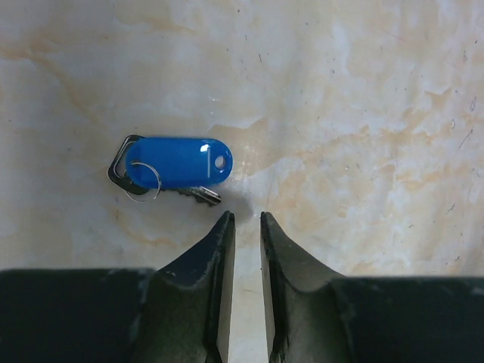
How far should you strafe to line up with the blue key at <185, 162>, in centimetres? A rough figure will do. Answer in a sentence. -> The left-right offset of the blue key at <185, 162> with respect to the end effector is 3 cm left.
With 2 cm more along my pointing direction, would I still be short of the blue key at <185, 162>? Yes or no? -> No
